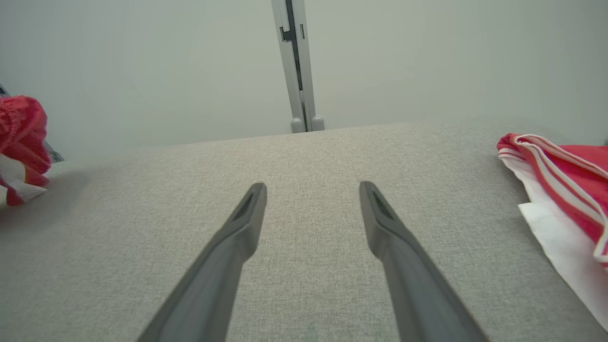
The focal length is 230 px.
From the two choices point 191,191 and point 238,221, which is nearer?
point 238,221

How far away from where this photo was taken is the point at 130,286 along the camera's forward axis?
0.209 m

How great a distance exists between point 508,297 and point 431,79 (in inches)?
26.16

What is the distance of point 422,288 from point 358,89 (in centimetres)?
72.2

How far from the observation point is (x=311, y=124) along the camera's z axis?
0.796m

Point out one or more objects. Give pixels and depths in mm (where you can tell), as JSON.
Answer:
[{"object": "garment", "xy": [21, 128]}, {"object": "grey post", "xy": [297, 62], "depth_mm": 692}]

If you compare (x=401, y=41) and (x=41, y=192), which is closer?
(x=41, y=192)

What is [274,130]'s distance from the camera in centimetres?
81.6

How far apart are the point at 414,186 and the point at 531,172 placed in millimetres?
119

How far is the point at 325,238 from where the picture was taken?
8.76 inches

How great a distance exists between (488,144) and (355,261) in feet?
0.888

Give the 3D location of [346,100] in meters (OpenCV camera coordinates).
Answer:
(0.137, -0.218, 0.740)

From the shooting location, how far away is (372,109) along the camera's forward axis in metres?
0.749

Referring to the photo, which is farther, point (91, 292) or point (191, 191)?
point (191, 191)

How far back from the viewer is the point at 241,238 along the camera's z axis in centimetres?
7.8

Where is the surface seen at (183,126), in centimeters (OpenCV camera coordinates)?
(-41.8, -15.2, 81.2)

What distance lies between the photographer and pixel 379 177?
0.925ft

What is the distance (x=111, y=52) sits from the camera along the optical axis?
67.3 centimetres
